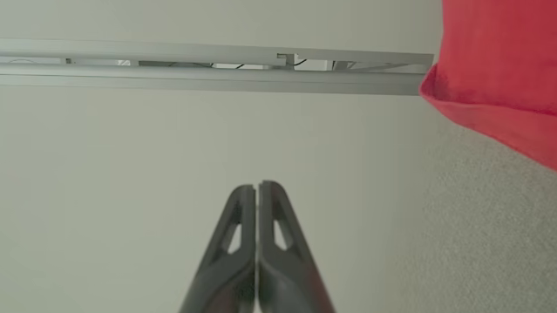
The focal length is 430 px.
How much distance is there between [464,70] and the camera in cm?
17.5

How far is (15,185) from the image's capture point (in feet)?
2.684

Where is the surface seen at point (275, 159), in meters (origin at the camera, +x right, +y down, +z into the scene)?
(-0.009, 0.003, 0.791)

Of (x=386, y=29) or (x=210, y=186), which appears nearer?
(x=386, y=29)

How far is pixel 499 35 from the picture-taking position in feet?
0.509

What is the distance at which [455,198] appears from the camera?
12.49 inches

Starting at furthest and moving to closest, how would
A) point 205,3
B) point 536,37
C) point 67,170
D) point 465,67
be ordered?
1. point 67,170
2. point 205,3
3. point 465,67
4. point 536,37

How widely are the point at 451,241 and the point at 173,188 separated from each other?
599 millimetres

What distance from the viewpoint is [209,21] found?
2.260ft

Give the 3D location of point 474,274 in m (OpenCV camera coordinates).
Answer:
(0.126, 0.076, 0.284)

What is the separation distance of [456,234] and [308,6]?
0.476 metres

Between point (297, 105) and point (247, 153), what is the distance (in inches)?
4.98

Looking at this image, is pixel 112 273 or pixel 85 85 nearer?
pixel 85 85

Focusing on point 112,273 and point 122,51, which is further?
point 112,273

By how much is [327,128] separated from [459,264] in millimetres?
479

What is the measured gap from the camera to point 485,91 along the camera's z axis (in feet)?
0.529

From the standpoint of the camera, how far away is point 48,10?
68.0cm

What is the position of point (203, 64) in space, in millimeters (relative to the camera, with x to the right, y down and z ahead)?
(-132, -159, 733)

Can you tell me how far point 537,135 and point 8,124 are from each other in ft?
2.820

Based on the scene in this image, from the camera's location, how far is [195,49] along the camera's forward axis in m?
0.709

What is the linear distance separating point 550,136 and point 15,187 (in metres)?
0.919

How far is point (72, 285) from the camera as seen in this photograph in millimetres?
923

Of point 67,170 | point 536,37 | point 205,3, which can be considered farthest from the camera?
point 67,170
